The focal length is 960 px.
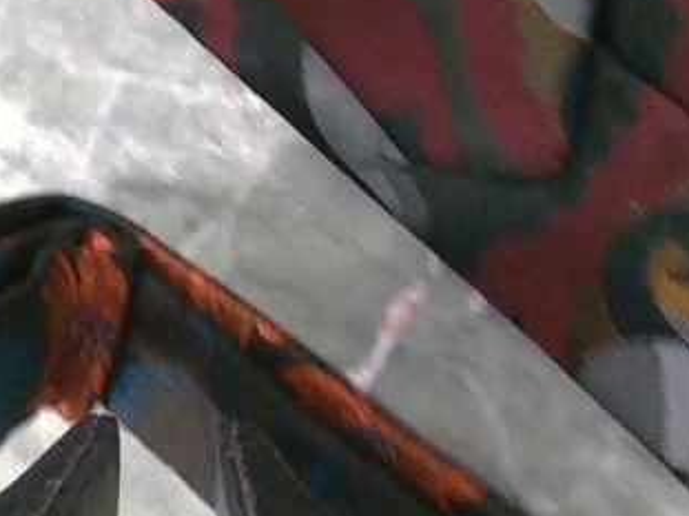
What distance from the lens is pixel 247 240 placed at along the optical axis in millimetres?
162

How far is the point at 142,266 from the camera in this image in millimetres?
165

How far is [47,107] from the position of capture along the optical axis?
17.9 centimetres

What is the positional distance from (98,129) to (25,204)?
0.021 metres

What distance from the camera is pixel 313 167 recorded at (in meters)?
0.152

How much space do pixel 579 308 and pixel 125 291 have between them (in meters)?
0.076

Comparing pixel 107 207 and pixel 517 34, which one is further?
pixel 107 207

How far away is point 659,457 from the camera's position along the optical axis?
129mm

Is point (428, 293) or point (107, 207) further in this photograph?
point (107, 207)

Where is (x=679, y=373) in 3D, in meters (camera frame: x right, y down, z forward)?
(0.041, 0.014, 0.125)

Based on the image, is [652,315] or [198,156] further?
[198,156]

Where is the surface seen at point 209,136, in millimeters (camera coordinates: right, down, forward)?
(-23, -20, 161)

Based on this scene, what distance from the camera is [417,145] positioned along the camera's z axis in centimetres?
13.4

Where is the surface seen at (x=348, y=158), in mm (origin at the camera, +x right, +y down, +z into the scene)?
(0, -14, 143)

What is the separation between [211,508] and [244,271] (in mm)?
48

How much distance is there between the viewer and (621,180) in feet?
0.407

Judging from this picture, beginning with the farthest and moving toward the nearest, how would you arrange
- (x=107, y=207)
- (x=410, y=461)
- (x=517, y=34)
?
(x=107, y=207), (x=410, y=461), (x=517, y=34)

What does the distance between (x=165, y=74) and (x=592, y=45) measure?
0.073 metres

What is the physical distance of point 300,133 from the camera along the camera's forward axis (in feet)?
0.499

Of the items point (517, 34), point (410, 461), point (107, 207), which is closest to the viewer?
point (517, 34)

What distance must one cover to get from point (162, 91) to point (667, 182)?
3.30 inches

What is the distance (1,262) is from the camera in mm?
152

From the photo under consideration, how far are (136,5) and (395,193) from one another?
2.34 inches
